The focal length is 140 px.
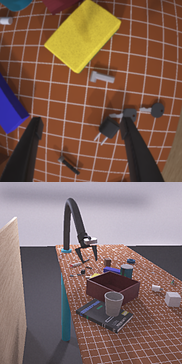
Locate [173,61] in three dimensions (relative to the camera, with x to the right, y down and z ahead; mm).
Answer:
(137, -48, 195)

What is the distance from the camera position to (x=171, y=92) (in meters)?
0.199

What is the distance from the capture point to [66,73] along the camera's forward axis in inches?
8.16

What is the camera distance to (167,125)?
203 mm

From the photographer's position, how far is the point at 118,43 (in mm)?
199

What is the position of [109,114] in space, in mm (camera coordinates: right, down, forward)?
(28, 36, 206)

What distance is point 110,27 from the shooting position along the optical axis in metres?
0.169

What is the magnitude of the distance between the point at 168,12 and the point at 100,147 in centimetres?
26.4

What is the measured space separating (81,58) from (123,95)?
0.085 metres

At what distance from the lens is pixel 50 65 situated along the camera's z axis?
208mm

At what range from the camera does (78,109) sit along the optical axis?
0.688 feet

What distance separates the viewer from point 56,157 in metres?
0.218

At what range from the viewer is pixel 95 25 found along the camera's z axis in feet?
0.557

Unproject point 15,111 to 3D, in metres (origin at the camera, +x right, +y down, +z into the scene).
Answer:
(-0.117, 0.033, 0.189)

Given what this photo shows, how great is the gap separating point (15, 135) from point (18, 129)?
1.7 centimetres
